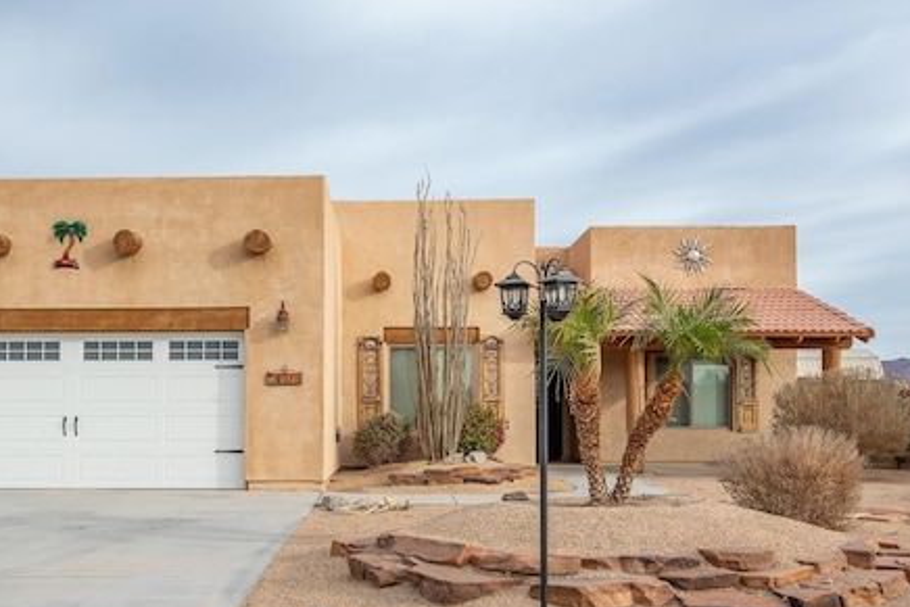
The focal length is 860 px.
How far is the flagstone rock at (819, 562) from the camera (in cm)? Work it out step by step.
Edges: (799, 564), (845, 555)
Actual size ≈ 33.9 cm
Size in the image = √((845 − 799)² + (564 − 555)²) = 47 px
Depth = focal length × actual size / size in the image = 860 × 33.9 / 47 = 620.3 cm
